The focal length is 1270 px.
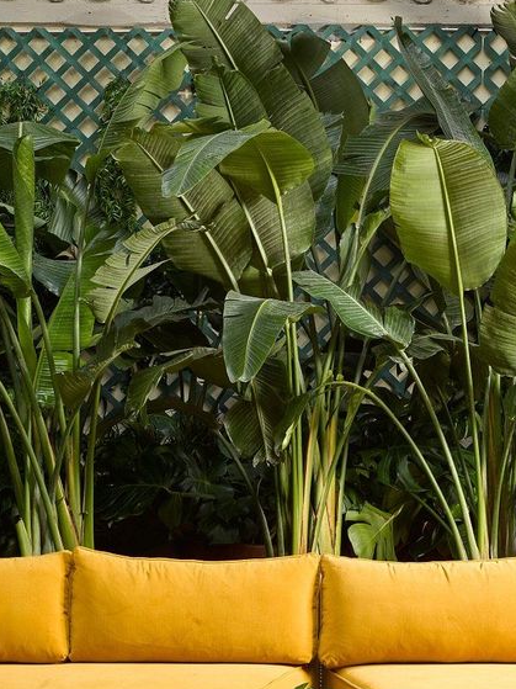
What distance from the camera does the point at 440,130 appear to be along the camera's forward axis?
15.5 ft

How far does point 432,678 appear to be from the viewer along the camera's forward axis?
320 centimetres

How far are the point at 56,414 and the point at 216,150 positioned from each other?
1217 mm

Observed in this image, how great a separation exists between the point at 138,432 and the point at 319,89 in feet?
4.67

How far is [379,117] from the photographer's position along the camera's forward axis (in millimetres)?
4755

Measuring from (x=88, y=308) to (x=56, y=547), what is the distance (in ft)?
2.60

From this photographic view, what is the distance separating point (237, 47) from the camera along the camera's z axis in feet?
14.0

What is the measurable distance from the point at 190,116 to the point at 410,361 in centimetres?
150

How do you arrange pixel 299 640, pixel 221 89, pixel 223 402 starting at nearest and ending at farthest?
pixel 299 640 → pixel 221 89 → pixel 223 402

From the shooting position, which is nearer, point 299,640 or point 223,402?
point 299,640

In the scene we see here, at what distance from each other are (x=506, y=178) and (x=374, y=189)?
2.05 ft

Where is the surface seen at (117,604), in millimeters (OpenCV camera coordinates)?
(-385, 714, 3522)

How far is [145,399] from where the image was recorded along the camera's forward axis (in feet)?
13.2

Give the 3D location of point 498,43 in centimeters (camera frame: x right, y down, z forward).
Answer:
(96, -121, 504)

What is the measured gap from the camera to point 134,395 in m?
3.93

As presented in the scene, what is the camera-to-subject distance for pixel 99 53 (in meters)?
5.06

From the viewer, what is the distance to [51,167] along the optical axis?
13.5 ft

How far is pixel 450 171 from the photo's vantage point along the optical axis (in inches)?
146

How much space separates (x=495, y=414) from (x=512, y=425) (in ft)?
0.47

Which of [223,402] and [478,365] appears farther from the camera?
[223,402]

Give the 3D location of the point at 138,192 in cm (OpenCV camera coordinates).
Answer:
(-38, -48, 403)

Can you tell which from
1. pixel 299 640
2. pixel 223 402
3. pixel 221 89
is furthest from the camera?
pixel 223 402

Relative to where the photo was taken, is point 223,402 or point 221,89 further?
point 223,402
